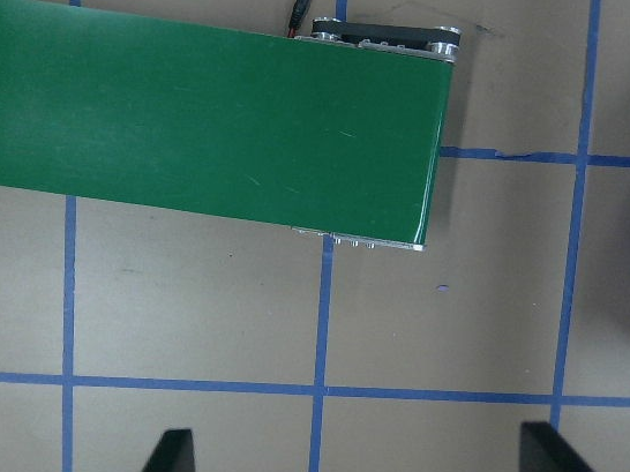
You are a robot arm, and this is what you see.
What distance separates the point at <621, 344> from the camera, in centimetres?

53.1 centimetres.

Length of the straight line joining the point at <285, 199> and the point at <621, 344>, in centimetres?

37.1 centimetres.

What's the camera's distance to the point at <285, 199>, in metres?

0.437 metres.

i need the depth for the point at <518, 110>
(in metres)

0.505 metres.

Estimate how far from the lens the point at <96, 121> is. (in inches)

16.9 inches.

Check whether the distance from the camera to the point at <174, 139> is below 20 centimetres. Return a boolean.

False

